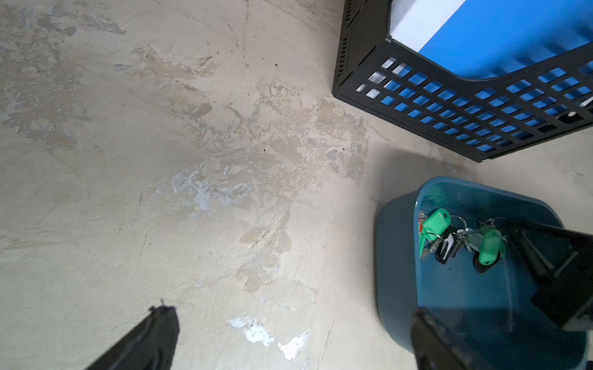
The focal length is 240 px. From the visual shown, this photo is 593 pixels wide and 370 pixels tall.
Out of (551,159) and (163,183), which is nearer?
(163,183)

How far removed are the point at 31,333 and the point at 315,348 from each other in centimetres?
20.3

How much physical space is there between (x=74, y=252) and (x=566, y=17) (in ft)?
1.35

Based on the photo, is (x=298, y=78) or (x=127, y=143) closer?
(x=127, y=143)

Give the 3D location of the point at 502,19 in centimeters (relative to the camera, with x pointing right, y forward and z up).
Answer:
(17.0, 20.0, 12.8)

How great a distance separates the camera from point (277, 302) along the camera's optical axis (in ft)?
0.70

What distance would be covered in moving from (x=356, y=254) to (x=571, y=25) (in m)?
0.26

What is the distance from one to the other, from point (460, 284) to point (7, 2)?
506 mm

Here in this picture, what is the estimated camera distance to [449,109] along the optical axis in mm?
273

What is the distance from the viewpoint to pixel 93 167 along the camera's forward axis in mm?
184

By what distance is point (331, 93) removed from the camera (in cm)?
28.7

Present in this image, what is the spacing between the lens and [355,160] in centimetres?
27.9

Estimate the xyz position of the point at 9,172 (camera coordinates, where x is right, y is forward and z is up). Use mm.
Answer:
(-200, 165, 8)

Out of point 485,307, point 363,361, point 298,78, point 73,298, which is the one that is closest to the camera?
point 73,298

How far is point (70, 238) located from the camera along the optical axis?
0.559 feet

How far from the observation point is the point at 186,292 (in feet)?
0.62

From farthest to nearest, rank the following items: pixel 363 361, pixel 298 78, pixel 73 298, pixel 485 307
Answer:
pixel 485 307, pixel 298 78, pixel 363 361, pixel 73 298

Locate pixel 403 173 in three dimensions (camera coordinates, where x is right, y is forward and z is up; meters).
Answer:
(0.133, 0.302, 0.013)

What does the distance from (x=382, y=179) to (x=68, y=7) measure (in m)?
0.34

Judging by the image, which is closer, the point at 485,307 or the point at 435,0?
the point at 435,0

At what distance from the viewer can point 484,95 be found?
25.3 cm

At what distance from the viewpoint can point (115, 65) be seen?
20.5 cm

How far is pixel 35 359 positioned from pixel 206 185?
14.7 centimetres
